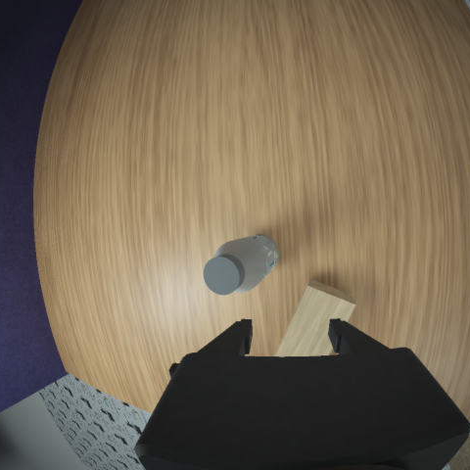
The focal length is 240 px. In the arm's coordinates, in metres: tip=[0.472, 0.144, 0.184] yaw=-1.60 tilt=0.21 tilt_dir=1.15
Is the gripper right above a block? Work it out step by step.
Block: at (314, 320)
Going straight down, the gripper lands at: (307, 270)
Error right in the image: about 0.012 m
Error up in the image: about -0.051 m
Image right, in the arm's axes = (cos(yaw), sin(yaw)) = (cos(-1.60), sin(-1.60)) = (-0.029, -1.000)
Image up, in the arm's axes = (-sin(yaw), cos(yaw)) = (1.000, -0.029)
Move = error right * image right + error up * image up = 0.012 * (-0.029, -1.000) + (-0.051) * (1.000, -0.029) = (-0.051, -0.011) m
New position = tip + move = (0.472, 0.144) + (-0.051, -0.011) = (0.421, 0.133) m
Length of the move = sqrt((-0.051)^2 + (-0.011)^2) = 0.052 m
Lined up (within 0.02 m)? 0.052 >= 0.02, so no
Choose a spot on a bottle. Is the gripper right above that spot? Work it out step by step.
Bottle: at (241, 264)
Going straight down, the gripper lands at: (307, 270)
Error right in the image: about -0.046 m
Error up in the image: about 0.025 m
Image right, in the arm's axes = (cos(yaw), sin(yaw)) = (cos(-1.60), sin(-1.60)) = (-0.029, -1.000)
Image up, in the arm's axes = (-sin(yaw), cos(yaw)) = (1.000, -0.029)
Move = error right * image right + error up * image up = -0.046 * (-0.029, -1.000) + 0.025 * (1.000, -0.029) = (0.026, 0.045) m
New position = tip + move = (0.472, 0.144) + (0.026, 0.045) = (0.498, 0.189) m
Length of the move = sqrt(0.026^2 + 0.045^2) = 0.052 m
Lined up (within 0.02 m)? 0.052 >= 0.02, so no
